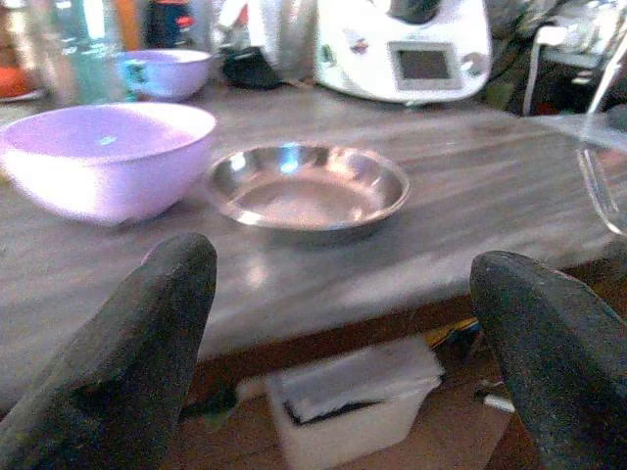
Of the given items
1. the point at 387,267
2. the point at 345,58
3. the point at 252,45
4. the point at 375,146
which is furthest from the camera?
the point at 252,45

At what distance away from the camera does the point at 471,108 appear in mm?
650

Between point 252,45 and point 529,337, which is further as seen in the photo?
point 252,45

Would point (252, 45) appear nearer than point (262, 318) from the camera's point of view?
No

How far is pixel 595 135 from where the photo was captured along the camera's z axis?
1.838 ft

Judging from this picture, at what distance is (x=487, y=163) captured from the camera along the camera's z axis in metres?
0.438

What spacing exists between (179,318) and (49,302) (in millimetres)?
188

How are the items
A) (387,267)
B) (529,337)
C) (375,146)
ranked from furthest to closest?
(375,146), (387,267), (529,337)

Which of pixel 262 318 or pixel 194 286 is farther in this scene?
pixel 262 318

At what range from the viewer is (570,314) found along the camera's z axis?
0.070m

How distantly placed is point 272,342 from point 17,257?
178 millimetres

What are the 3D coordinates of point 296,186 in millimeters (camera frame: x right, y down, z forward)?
(-18, -40, 339)

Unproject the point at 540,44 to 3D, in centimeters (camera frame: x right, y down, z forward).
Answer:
(42.2, -35.9, 74.6)

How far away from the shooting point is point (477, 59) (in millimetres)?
647

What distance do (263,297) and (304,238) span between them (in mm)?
50

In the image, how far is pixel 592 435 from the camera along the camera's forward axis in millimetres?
61

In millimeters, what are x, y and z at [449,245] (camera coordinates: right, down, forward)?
(95, 8, 287)

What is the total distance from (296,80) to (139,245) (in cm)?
56.4

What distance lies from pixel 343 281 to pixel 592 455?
0.187m

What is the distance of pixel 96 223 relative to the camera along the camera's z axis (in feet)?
0.931

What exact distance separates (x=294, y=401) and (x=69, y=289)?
54.4 centimetres

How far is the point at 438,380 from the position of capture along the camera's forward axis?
29.96 inches

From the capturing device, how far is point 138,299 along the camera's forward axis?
6.9cm
